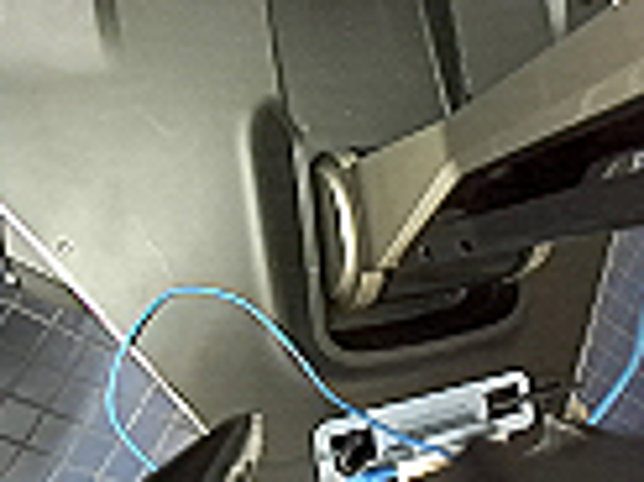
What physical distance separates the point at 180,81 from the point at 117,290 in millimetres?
174

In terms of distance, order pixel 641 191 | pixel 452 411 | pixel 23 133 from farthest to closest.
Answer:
pixel 452 411 > pixel 23 133 > pixel 641 191

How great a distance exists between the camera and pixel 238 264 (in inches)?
14.87

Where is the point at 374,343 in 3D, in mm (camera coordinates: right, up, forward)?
(45, -88, 400)

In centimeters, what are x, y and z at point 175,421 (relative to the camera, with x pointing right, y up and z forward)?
(-21.5, -26.5, 67.8)

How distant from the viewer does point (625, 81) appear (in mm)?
158

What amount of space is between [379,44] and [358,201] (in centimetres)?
24.0

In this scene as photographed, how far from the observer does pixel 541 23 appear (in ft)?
1.665

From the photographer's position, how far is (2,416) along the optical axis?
0.602 metres

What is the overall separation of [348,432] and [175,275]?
194 mm

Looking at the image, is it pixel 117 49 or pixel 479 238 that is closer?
pixel 479 238

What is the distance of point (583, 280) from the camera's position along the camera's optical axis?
0.484 metres

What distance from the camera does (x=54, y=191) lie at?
343mm

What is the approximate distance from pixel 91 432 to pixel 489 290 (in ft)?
1.812

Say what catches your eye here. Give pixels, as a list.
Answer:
- blue cable (212, 290)

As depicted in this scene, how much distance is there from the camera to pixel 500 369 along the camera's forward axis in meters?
0.447

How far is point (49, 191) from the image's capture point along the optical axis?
0.342 meters

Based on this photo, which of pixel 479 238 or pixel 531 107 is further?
pixel 479 238
